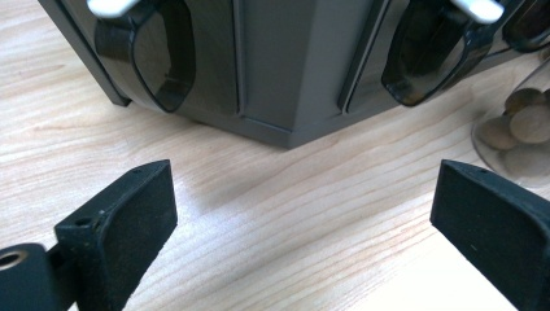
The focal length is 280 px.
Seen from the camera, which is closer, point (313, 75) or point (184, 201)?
point (313, 75)

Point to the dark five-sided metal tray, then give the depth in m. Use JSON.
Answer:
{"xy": [286, 71], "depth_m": 0.121}

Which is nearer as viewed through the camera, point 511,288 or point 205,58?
point 511,288

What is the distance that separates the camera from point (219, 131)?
194 mm

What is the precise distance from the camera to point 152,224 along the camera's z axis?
83 mm

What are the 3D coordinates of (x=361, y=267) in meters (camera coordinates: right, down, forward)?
(0.048, 0.063, 0.158)

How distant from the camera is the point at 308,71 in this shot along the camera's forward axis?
119mm

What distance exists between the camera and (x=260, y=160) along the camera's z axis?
0.19 metres

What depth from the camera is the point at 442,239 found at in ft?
0.56

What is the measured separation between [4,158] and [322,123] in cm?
19.3

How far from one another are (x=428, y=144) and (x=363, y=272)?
10.9 cm

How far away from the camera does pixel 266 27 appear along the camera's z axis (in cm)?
10.5

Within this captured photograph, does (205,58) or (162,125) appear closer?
(205,58)

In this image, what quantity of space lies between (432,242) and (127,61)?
7.24 inches

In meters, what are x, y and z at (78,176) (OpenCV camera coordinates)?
(-0.119, 0.013, 0.168)

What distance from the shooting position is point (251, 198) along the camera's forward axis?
173mm

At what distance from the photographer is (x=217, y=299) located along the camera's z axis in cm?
14.3

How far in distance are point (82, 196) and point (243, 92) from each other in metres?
0.11
